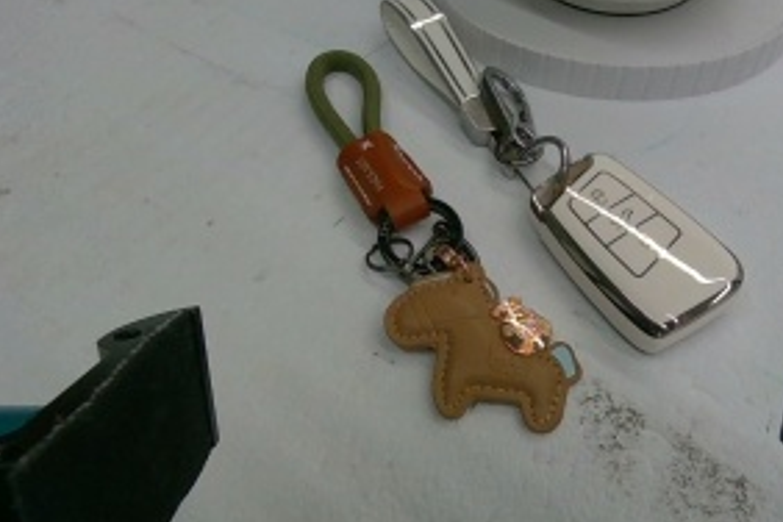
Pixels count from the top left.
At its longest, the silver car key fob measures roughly 6.0 cm.
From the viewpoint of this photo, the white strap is 24.1 cm away.
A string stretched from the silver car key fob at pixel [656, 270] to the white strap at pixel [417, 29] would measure 14.2 cm.
